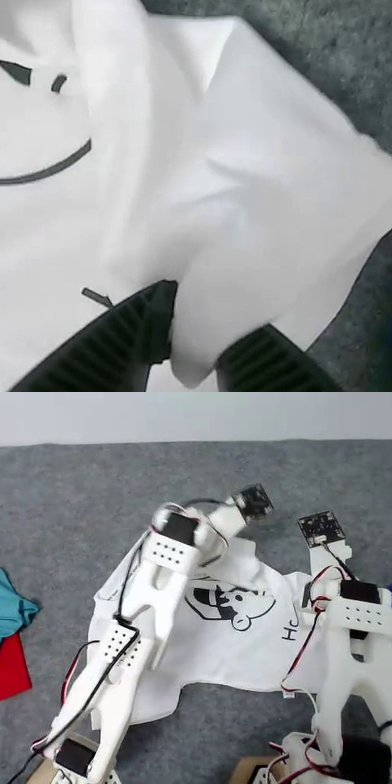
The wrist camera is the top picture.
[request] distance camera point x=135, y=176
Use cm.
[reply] 14.9 cm
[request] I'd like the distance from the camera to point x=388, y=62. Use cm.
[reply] 17.6 cm
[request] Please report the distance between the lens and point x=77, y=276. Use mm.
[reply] 160 mm
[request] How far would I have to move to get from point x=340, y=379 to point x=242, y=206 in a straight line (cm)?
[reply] 8.6 cm
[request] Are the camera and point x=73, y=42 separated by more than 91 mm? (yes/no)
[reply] yes
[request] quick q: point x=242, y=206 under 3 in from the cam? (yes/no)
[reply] no
